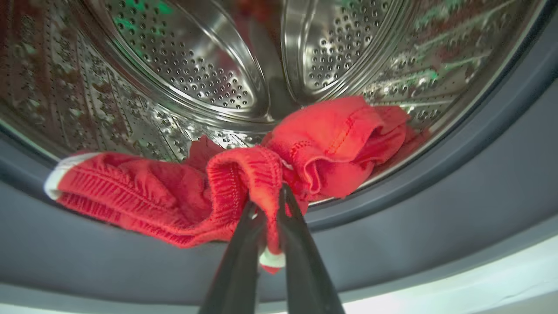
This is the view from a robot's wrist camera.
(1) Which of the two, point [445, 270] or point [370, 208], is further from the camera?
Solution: point [370, 208]
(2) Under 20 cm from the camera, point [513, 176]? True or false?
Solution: True.
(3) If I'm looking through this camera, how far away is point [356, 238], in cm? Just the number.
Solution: 18.0
